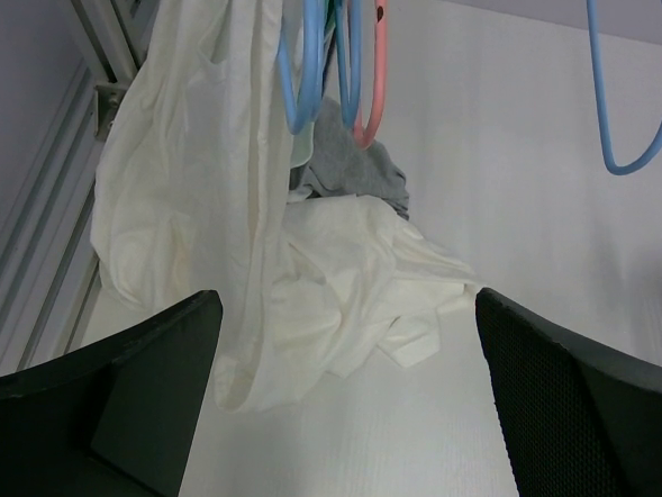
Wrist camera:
- Figure out the depth difference between pixel [602, 111] and the closer pixel [41, 17]
(in millimeters) Reply in plain English.
- From the viewpoint, pixel [602, 111] is farther than pixel [41, 17] by approximately 117mm.
- Please estimate how far pixel [256, 459] lies from pixel [478, 55]. (in millimeters) Reply in plain English.
- As the crow flies, pixel [256, 459] to pixel [478, 55] is 573mm.
- Need to know how much deeper pixel [256, 459] is than pixel [564, 362]. (in millimeters) Reply in plain English.
- The additional distance from the camera to pixel [256, 459], beyond pixel [564, 362], is 293mm.
- Nearer to camera: pixel [607, 179], or pixel [284, 189]? Reply in plain English.
- Out of pixel [607, 179] and pixel [284, 189], closest to the camera is pixel [284, 189].
- Does the gap between the lens and pixel [478, 55] exceed 1000mm?
- no
